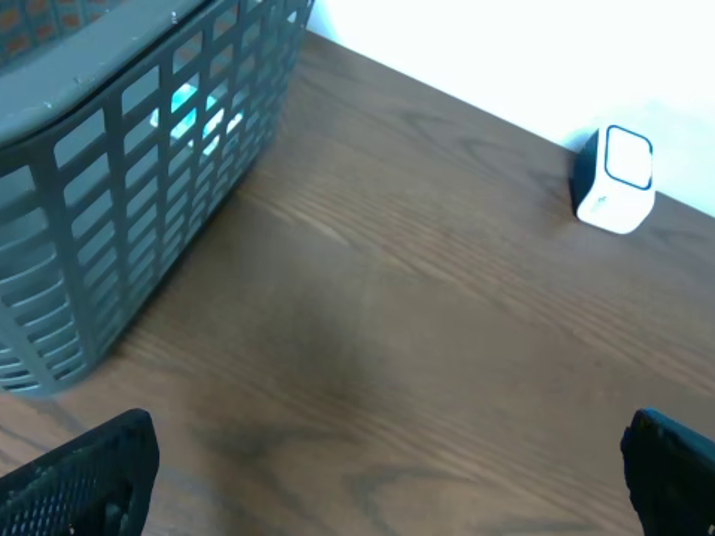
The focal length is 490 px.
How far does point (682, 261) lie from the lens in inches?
24.90

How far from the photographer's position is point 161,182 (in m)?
0.286

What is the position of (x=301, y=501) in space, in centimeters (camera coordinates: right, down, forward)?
(-4.0, 16.8, 34.9)

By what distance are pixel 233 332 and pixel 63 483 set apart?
1.111 ft

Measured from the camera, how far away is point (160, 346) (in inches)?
15.21

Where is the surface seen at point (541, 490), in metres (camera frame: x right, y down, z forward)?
(0.156, 0.189, 0.399)

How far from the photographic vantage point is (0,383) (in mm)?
300

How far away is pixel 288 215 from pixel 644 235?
0.485 m

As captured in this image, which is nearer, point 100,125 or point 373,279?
point 100,125

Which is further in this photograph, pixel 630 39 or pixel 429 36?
pixel 429 36

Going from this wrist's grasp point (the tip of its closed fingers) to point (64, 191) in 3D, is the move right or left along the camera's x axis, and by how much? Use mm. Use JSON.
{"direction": "left", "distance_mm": 122}

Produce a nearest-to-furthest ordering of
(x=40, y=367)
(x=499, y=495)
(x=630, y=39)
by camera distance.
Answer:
(x=40, y=367) → (x=499, y=495) → (x=630, y=39)

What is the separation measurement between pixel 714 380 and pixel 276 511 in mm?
501

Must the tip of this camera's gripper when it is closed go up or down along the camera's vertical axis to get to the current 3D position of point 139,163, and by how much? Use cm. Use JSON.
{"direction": "up", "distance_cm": 8.9}

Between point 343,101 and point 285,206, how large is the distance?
20.3 centimetres

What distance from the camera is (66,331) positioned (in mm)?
277

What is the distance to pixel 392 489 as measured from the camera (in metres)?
0.369

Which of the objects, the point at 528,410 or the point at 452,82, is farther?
the point at 452,82

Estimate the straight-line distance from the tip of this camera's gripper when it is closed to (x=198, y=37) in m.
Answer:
0.235

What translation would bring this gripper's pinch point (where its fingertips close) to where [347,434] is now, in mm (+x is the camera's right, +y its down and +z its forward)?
(-12, 98, 289)

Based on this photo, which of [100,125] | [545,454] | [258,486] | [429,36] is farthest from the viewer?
[429,36]

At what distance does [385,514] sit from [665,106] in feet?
2.052

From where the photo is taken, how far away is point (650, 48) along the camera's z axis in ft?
1.911

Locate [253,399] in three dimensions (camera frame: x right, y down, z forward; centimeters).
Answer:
(-8.0, 10.3, 38.2)

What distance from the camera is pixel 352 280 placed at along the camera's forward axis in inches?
18.47

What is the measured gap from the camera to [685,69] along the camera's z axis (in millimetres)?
586

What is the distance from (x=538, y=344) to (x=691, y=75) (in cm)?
42.0
